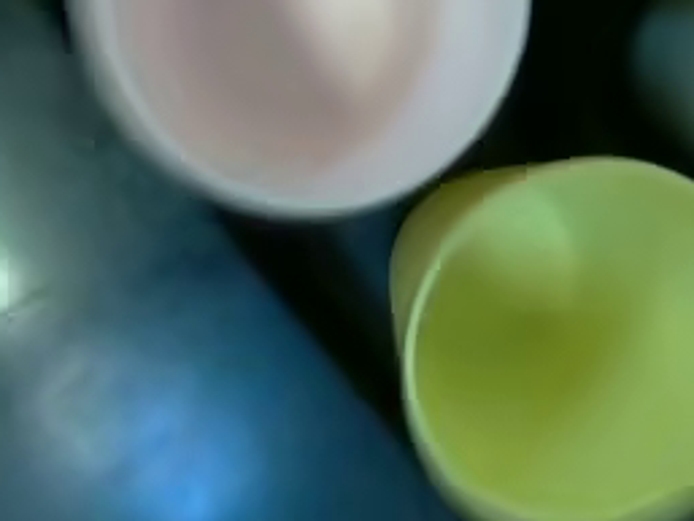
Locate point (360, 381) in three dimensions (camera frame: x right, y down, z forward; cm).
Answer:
(0.4, 3.6, 25.6)

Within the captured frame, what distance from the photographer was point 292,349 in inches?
9.88

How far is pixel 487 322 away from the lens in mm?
200

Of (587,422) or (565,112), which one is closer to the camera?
(587,422)

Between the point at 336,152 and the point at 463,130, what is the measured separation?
0.024 meters

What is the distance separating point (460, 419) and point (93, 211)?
0.118m

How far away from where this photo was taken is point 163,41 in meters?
0.158

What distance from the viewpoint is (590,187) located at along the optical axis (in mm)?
171

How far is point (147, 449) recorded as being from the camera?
0.819 ft

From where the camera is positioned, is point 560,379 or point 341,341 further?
point 341,341

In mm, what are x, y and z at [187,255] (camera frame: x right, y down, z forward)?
(-44, -1, 243)

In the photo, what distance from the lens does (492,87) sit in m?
0.159

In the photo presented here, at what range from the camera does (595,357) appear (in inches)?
7.70

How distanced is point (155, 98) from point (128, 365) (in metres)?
0.114

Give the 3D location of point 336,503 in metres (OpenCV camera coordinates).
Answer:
(-0.003, 0.073, 0.260)

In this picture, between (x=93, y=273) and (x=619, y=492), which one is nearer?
(x=619, y=492)

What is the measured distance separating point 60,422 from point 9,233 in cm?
5.5

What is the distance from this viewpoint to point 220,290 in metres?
0.246

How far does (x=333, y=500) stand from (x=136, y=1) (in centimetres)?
16.3

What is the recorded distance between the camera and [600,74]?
246 millimetres

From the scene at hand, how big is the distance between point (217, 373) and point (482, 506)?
0.101 m
